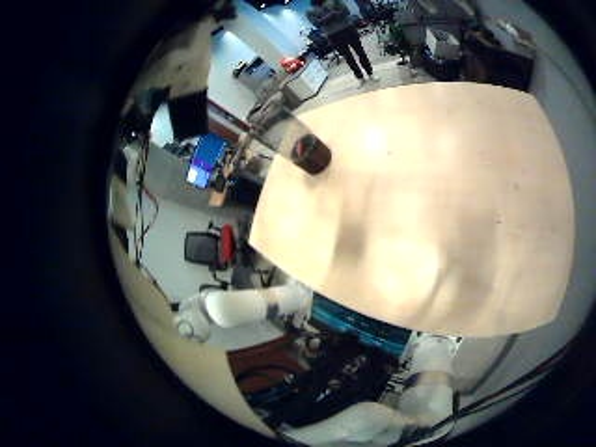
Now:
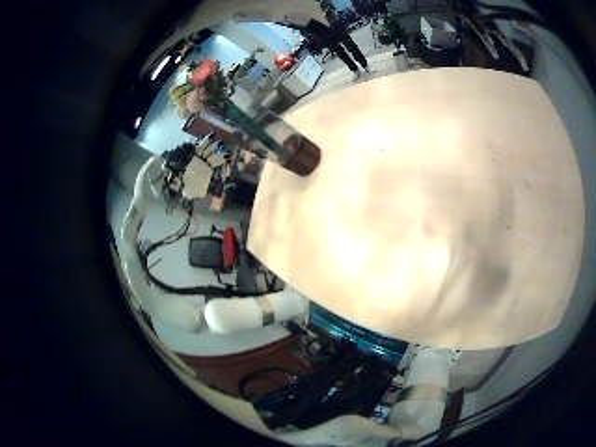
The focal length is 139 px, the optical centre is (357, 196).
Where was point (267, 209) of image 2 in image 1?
[274, 205]
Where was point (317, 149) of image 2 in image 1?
[328, 150]
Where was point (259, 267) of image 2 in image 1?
[256, 265]
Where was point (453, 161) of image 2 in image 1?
[451, 167]
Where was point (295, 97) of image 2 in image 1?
[299, 101]
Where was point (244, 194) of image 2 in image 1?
[243, 192]
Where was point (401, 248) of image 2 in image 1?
[403, 242]
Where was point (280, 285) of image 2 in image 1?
[277, 284]
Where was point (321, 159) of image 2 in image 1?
[331, 159]
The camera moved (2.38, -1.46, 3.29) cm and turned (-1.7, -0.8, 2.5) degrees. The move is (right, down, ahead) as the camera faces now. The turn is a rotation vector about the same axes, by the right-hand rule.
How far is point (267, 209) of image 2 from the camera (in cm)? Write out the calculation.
Same point in image 1: (274, 205)
Lens distortion: too large to triangulate
Estimated depth ≈ 52.0 cm
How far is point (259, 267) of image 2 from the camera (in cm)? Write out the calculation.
Same point in image 1: (256, 265)
Lens distortion: too large to triangulate
Estimated depth ≈ 162.9 cm
